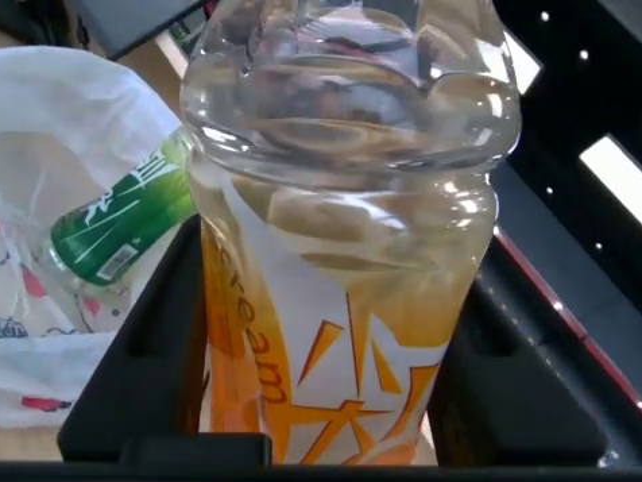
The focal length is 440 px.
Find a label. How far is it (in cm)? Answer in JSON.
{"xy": [107, 231], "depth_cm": 35.5}
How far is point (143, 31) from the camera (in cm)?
56.4
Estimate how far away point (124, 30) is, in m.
0.561
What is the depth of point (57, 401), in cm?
25.6
